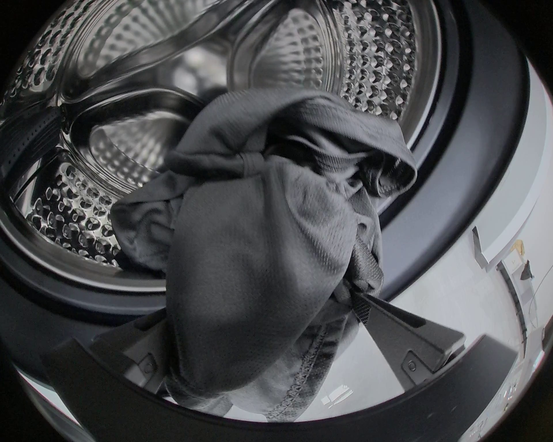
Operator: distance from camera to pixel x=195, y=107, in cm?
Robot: Pixel x=195, y=107 sits about 16.1 centimetres away.
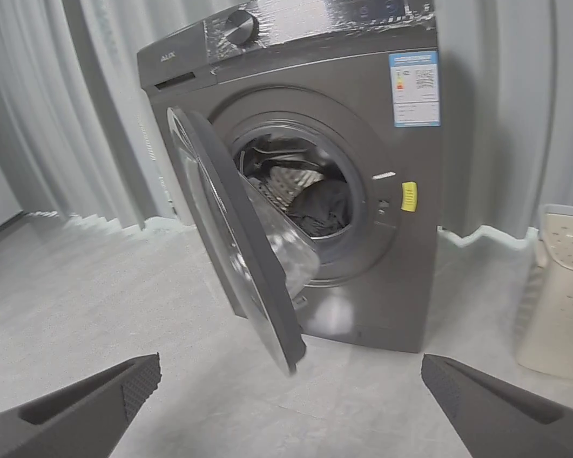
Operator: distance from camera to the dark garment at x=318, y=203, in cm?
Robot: The dark garment at x=318, y=203 sits about 70.5 centimetres away.
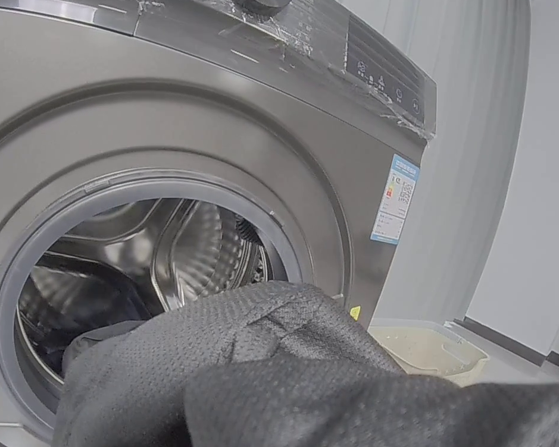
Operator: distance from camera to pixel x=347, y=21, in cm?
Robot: Pixel x=347, y=21 sits about 29.0 centimetres away.
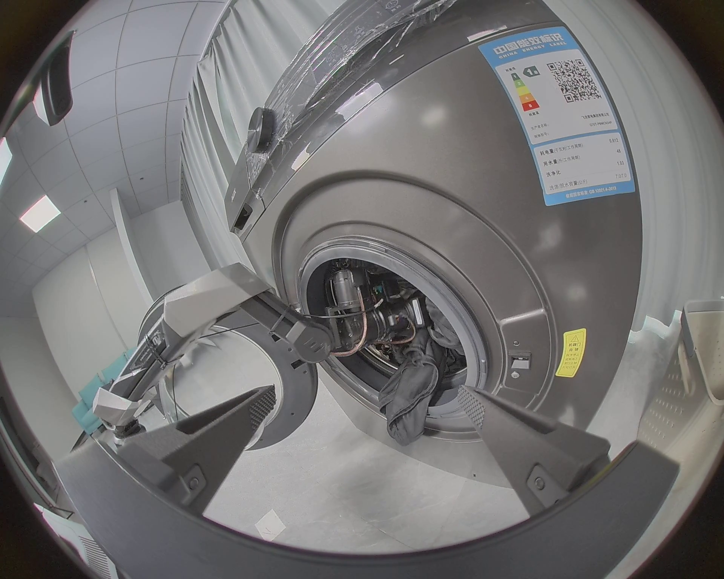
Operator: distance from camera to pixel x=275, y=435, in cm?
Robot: Pixel x=275, y=435 sits about 40.2 centimetres away.
